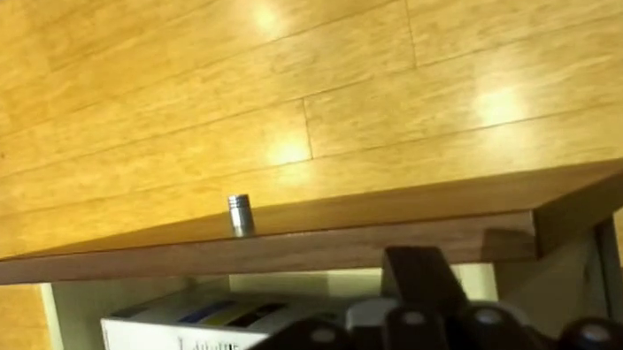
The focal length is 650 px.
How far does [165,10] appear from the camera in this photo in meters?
1.799

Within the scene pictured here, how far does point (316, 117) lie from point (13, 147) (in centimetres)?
143.9

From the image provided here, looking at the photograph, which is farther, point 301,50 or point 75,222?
point 75,222

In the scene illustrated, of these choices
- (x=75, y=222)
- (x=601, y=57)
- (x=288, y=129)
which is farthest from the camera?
(x=75, y=222)

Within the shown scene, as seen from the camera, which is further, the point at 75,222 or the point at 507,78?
the point at 75,222

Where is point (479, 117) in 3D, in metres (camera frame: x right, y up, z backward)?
(0.323, 0.109, -1.273)

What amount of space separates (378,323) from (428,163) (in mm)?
1238

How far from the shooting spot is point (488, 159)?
1269mm

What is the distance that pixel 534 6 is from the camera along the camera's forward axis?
119.0 cm

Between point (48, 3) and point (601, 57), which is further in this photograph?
point (48, 3)

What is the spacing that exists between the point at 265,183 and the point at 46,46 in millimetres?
1046

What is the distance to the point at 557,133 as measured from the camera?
1184 millimetres

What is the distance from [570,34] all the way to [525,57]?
84mm

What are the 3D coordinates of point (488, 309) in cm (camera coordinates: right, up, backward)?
(3.5, -2.7, -13.0)

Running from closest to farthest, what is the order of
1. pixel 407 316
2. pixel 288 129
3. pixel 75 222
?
1. pixel 407 316
2. pixel 288 129
3. pixel 75 222

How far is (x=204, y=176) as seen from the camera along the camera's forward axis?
177.5cm

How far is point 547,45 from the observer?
1.183 m

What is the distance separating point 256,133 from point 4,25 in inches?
49.16

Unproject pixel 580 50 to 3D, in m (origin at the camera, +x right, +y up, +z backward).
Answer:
(0.463, 0.213, -1.147)

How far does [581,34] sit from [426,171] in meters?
0.387

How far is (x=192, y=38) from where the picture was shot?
68.62 inches

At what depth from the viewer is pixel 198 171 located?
1788mm

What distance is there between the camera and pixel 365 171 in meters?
1.447
